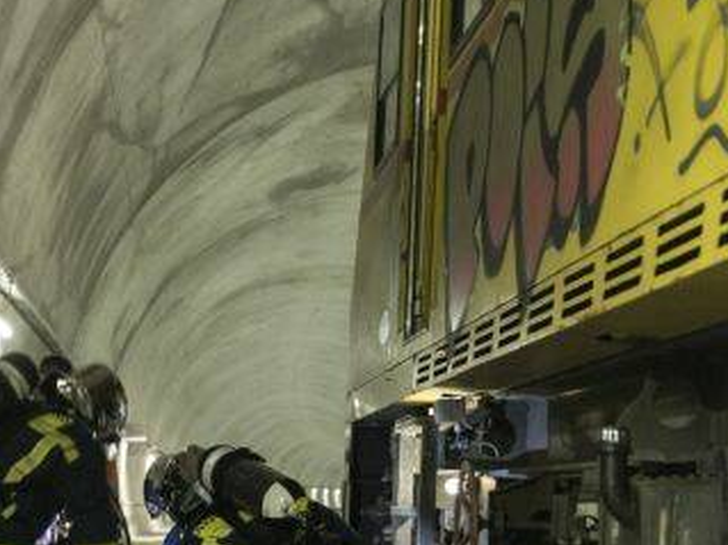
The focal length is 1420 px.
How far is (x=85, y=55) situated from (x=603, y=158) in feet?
23.6

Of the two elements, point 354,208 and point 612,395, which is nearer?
point 612,395

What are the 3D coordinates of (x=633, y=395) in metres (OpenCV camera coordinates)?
(1.04, 0.48, 5.51)

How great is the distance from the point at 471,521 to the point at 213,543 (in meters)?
2.02

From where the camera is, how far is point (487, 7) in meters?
6.23

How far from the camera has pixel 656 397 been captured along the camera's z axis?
517cm

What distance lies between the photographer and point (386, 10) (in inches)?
371

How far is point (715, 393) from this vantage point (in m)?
4.78

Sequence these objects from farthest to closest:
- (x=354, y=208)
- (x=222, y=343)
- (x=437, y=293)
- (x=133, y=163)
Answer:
(x=222, y=343) > (x=354, y=208) > (x=133, y=163) > (x=437, y=293)

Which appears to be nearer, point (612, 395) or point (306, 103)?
point (612, 395)

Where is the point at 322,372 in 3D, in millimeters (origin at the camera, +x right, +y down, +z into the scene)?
(-864, 2107, 29659)

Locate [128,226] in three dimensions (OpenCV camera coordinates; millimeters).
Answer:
(-2645, -514, 15855)

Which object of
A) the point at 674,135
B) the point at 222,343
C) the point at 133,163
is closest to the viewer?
the point at 674,135

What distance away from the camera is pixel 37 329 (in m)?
13.1

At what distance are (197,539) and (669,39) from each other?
2.62 m

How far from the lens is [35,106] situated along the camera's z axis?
10.2 metres

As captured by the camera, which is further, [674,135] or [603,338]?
[603,338]

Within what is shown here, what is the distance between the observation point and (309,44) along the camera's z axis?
15.3m

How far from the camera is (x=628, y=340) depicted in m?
4.86

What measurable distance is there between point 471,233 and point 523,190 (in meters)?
0.92

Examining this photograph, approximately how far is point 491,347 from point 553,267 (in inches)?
32.3

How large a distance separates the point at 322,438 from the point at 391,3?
26.9 metres

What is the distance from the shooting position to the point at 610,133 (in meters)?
4.30
